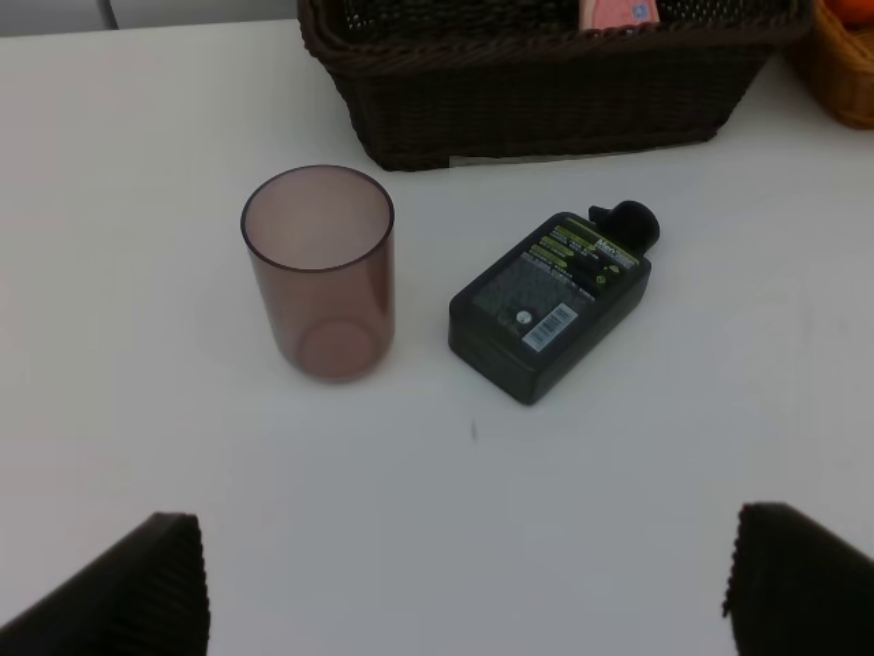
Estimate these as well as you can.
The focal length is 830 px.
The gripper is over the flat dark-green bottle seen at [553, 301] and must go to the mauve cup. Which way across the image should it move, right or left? left
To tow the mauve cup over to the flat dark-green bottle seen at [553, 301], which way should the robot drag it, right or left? right
